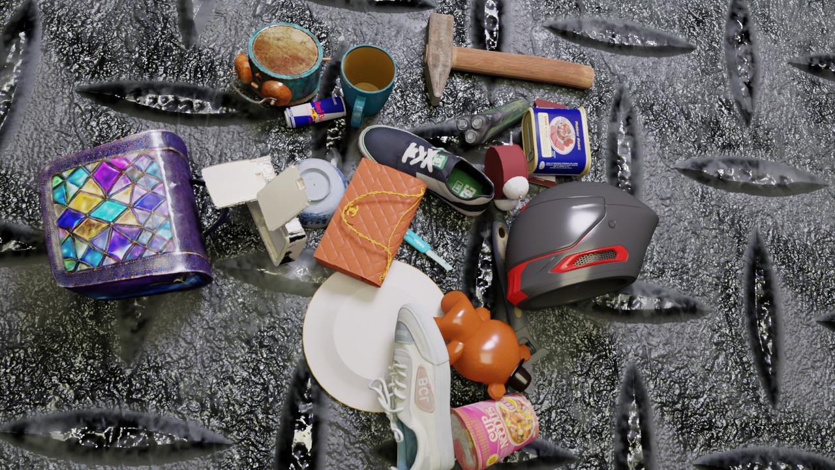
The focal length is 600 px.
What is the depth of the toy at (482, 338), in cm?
86.9
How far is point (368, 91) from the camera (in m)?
0.901
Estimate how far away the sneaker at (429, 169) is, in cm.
94.2
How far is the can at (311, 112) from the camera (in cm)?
96.0
